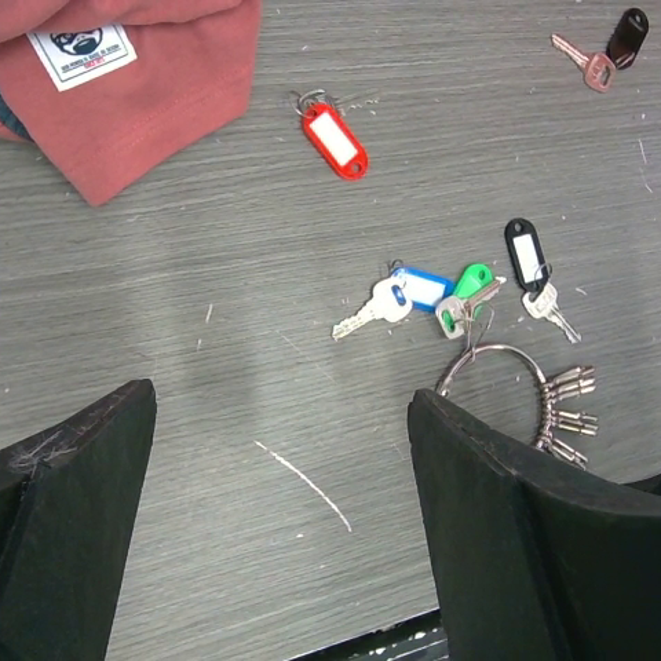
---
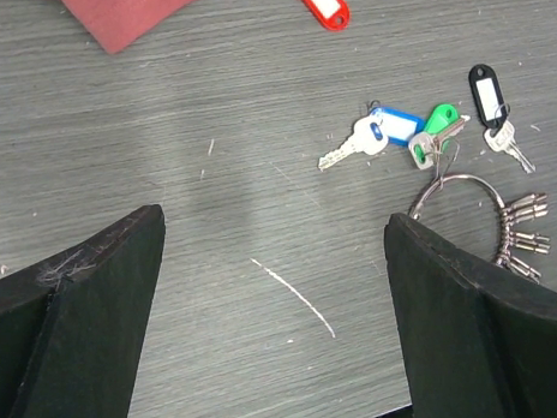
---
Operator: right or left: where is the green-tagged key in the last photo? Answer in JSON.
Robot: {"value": "right"}
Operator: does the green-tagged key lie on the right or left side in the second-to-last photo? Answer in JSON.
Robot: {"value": "right"}
